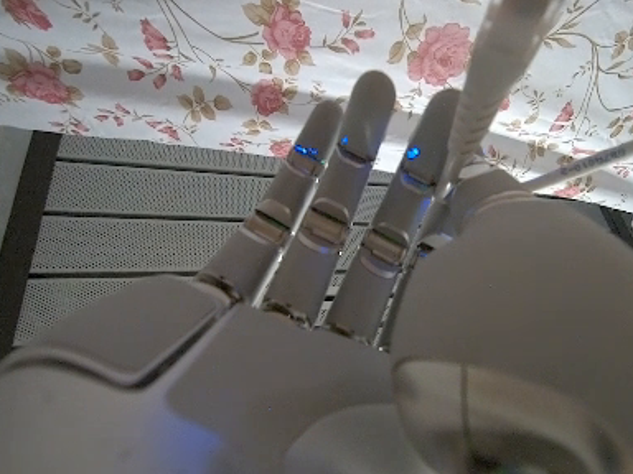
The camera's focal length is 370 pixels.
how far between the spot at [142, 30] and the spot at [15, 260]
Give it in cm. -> 99.5 centimetres
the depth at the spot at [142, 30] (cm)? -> 46.8 centimetres
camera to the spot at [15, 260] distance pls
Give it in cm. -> 116.1 centimetres
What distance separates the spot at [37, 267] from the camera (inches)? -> 45.9 inches
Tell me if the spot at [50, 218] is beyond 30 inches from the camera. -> yep
